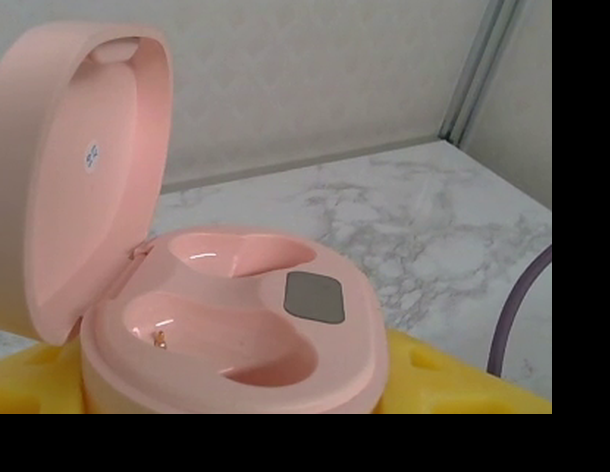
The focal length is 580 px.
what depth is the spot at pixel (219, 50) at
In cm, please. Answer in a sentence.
The camera sees the spot at pixel (219, 50) at a depth of 62.5 cm.
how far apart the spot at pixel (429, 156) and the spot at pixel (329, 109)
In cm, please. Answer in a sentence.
The straight-line distance between the spot at pixel (429, 156) and the spot at pixel (329, 109) is 18.1 cm.
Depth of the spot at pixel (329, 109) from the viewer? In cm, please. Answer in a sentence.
The camera is separated from the spot at pixel (329, 109) by 78.7 cm.
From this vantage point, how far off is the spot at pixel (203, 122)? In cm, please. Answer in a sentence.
Measured from the camera, the spot at pixel (203, 122) is 67.3 cm away.
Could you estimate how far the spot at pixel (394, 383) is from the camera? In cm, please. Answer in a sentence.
The distance between the lens and the spot at pixel (394, 383) is 7.4 cm.
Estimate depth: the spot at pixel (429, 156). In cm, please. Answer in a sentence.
The camera depth at the spot at pixel (429, 156) is 86.5 cm.
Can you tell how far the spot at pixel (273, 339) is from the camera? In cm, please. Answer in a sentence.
From where the picture was taken, the spot at pixel (273, 339) is about 7.6 cm away.
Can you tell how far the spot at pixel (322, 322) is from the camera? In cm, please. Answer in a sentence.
The spot at pixel (322, 322) is at a depth of 7.8 cm.
